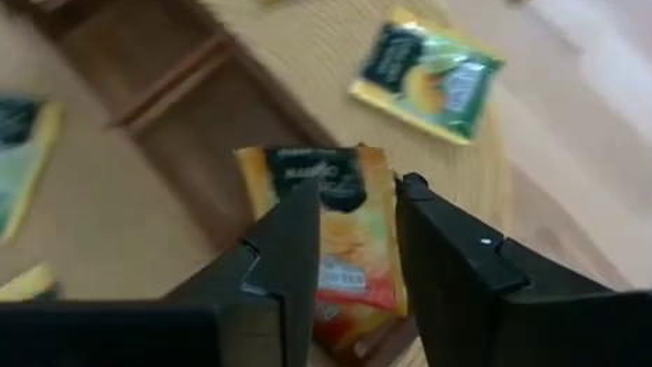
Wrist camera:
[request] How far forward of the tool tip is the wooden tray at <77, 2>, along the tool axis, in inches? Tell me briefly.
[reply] The axial distance from the jaws to the wooden tray at <77, 2> is 6 in.
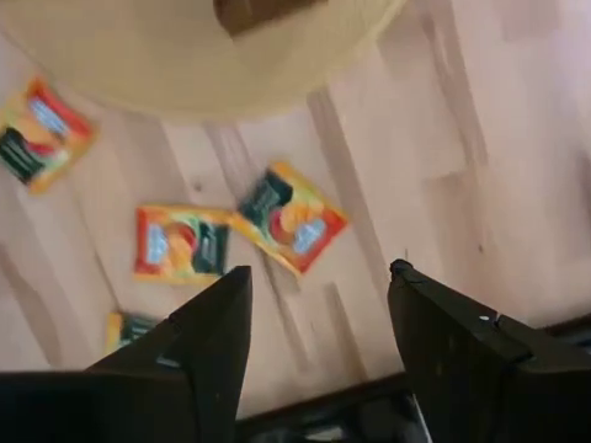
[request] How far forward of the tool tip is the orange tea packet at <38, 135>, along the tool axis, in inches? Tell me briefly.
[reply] The axial distance from the jaws to the orange tea packet at <38, 135> is 9 in.
